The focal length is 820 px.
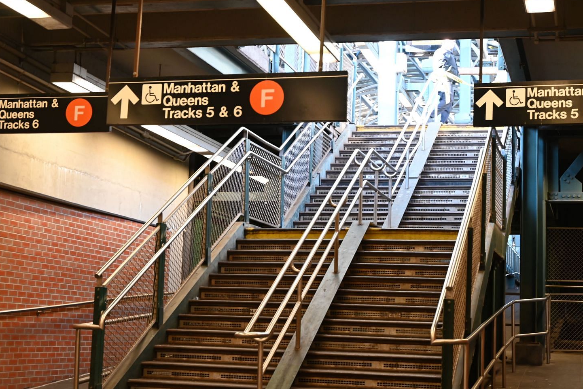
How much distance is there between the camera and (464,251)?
824 centimetres

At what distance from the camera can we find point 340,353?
8.34 metres

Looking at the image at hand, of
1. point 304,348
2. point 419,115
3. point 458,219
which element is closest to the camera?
point 304,348

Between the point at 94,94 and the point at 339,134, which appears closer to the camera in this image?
the point at 94,94

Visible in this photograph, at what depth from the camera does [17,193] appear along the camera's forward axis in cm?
1022

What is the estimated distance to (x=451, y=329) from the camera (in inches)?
277

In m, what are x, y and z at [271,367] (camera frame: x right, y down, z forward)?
(-0.21, 1.78, 8.39)

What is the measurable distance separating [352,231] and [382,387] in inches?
115

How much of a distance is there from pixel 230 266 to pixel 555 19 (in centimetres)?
499

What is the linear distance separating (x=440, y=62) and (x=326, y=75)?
17938mm

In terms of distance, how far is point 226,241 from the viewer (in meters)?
10.8

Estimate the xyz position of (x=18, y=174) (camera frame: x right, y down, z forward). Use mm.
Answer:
(-3339, -250, 10051)

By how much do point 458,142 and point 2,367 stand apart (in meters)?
9.78

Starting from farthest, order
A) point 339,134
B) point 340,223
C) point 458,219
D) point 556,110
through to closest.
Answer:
1. point 339,134
2. point 458,219
3. point 340,223
4. point 556,110

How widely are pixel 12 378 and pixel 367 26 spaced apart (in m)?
5.98

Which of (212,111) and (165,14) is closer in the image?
(212,111)

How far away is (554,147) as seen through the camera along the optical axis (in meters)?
15.1

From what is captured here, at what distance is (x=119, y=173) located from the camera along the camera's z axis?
12688 millimetres

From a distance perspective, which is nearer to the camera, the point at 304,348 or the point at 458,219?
the point at 304,348

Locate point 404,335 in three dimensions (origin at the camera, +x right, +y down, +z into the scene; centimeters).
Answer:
(119, 149, 860)

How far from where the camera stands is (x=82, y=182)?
11.6 m

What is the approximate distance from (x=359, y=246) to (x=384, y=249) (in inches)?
13.1

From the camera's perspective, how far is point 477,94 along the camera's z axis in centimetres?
716
